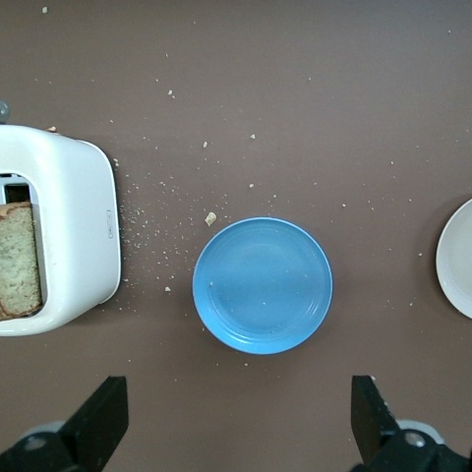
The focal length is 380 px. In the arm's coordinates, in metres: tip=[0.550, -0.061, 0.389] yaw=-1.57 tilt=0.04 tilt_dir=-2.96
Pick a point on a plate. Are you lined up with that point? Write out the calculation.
Plate: pixel (263, 272)
Going straight down, the gripper lands at: (255, 248)
Offset right in the picture ≈ 0.010 m
Offset up in the picture ≈ -0.037 m
Picture right, in the arm's axes = (cos(yaw), sin(yaw)) = (cos(-1.57), sin(-1.57)) = (0.001, -1.000)
Picture up, in the arm's axes = (-sin(yaw), cos(yaw)) = (1.000, 0.001)
Move = offset right × picture right + offset up × picture up = 0.010 × (0.001, -1.000) + (-0.037) × (1.000, 0.001) = (-0.037, -0.010) m
New position = tip + move = (0.550, -0.061) + (-0.037, -0.010) = (0.513, -0.071) m
Distance to move = √((-0.037)² + (-0.010)²) = 0.038 m
Lined up (within 0.02 m)? 0.038 ≥ 0.02, so no
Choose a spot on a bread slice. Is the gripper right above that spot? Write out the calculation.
Bread slice: pixel (2, 265)
Going straight down, the gripper lands at: (255, 248)
Offset right in the picture ≈ -0.226 m
Offset up in the picture ≈ 0.019 m, ignoring height (the point only appears below the landing spot because of the viewpoint)
Picture right, in the arm's axes = (cos(yaw), sin(yaw)) = (cos(-1.57), sin(-1.57)) = (0.001, -1.000)
Picture up, in the arm's axes = (-sin(yaw), cos(yaw)) = (1.000, 0.001)
Move = offset right × picture right + offset up × picture up = -0.226 × (0.001, -1.000) + 0.019 × (1.000, 0.001) = (0.019, 0.226) m
New position = tip + move = (0.550, -0.061) + (0.019, 0.226) = (0.569, 0.165) m
Distance to move = √(0.019² + 0.226²) = 0.227 m
Lined up (within 0.02 m)? 0.227 ≥ 0.02, so no
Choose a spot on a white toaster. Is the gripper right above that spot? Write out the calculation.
White toaster: pixel (2, 164)
Going straight down, the gripper lands at: (255, 248)
Offset right in the picture ≈ -0.251 m
Offset up in the picture ≈ 0.113 m
Picture right, in the arm's axes = (cos(yaw), sin(yaw)) = (cos(-1.57), sin(-1.57)) = (0.001, -1.000)
Picture up, in the arm's axes = (-sin(yaw), cos(yaw)) = (1.000, 0.001)
Move = offset right × picture right + offset up × picture up = -0.251 × (0.001, -1.000) + 0.113 × (1.000, 0.001) = (0.113, 0.251) m
New position = tip + move = (0.550, -0.061) + (0.113, 0.251) = (0.663, 0.190) m
Distance to move = √(0.113² + 0.251²) = 0.275 m
Lined up (within 0.02 m)? 0.275 ≥ 0.02, so no
